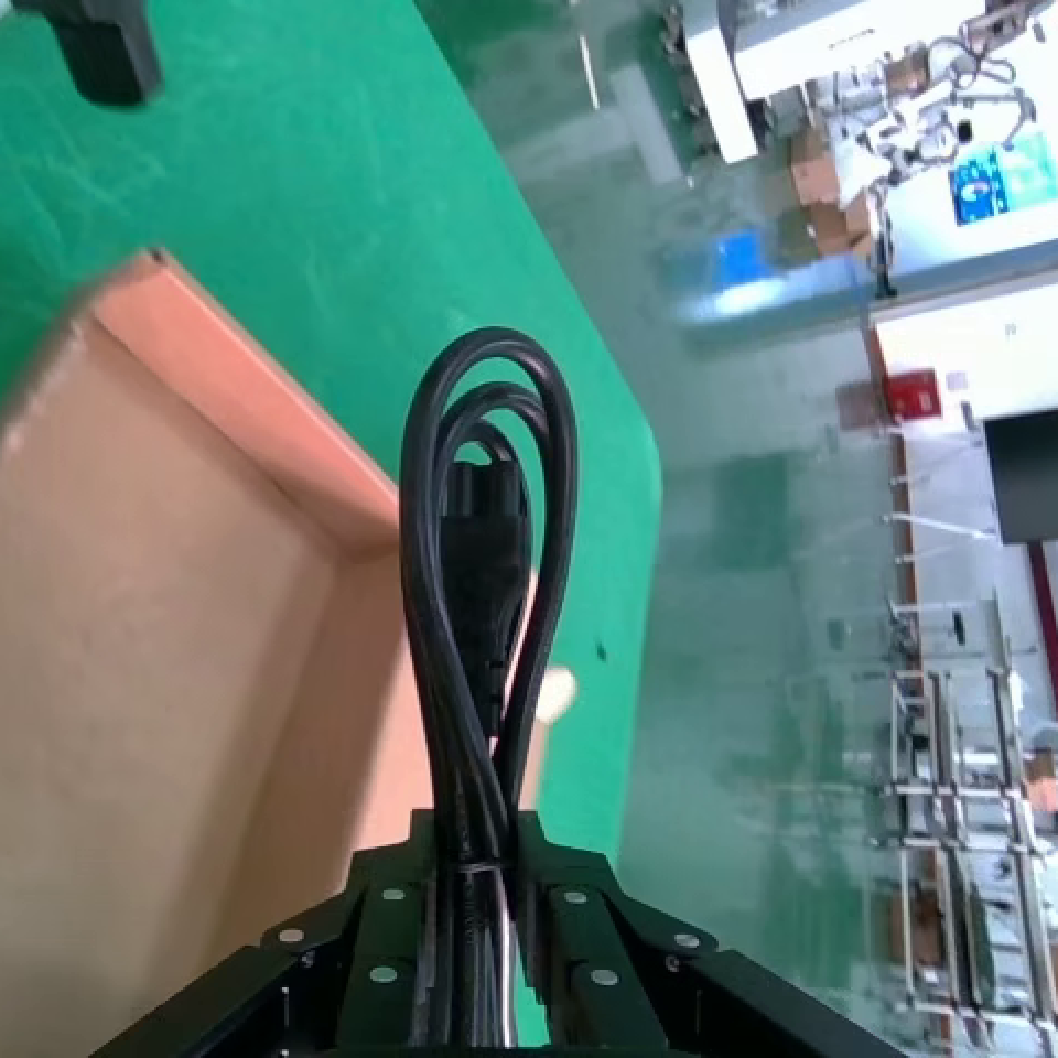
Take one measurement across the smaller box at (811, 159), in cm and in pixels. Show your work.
Physical size: about 44.4 cm
Edge pixels: (804, 132), (822, 202)
Size in pixels = sqrt((822 - 804)^2 + (202 - 132)^2) = 72 px
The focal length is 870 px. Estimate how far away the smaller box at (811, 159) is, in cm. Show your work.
Distance from the camera = focal length * physical size / size in pixels = 870 * 44.4 / 72 = 536.5 cm
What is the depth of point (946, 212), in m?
5.637
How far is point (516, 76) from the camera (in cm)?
238.0
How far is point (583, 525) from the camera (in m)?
0.657
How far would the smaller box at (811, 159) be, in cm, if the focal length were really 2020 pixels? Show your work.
Distance from the camera = focal length * physical size / size in pixels = 2020 * 44.4 / 72 = 1245.7 cm
